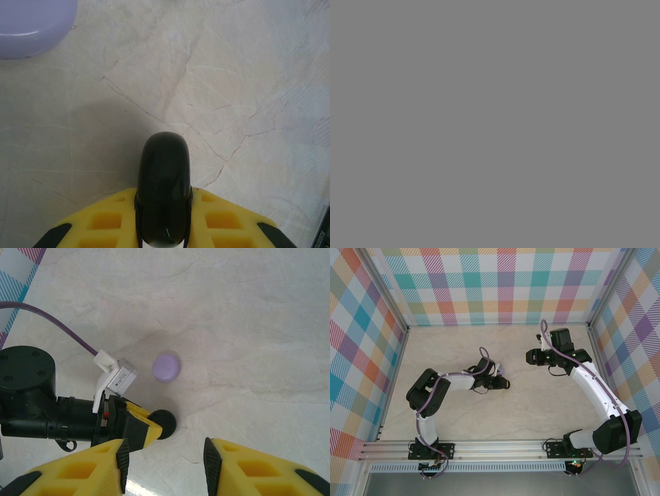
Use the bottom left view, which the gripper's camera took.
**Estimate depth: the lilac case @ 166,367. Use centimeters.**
34.8 cm

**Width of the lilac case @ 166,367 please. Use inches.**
2.0 in

